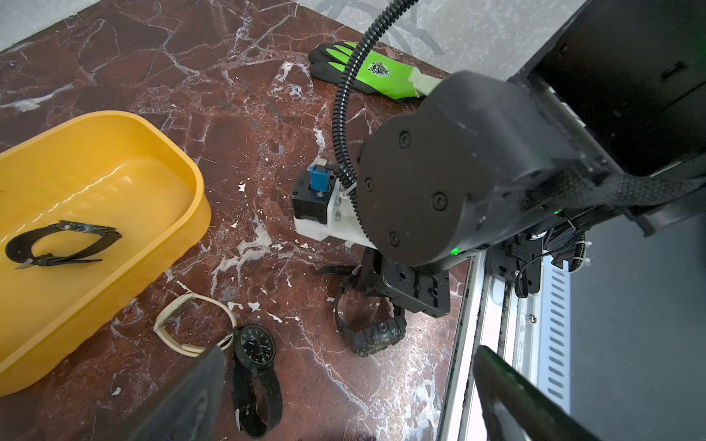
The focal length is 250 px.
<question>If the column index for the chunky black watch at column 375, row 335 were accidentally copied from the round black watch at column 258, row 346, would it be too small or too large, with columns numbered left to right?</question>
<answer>too small</answer>
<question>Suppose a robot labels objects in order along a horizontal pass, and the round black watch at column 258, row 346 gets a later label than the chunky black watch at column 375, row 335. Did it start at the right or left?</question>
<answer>right</answer>
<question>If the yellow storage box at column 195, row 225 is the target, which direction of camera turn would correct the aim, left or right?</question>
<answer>left</answer>
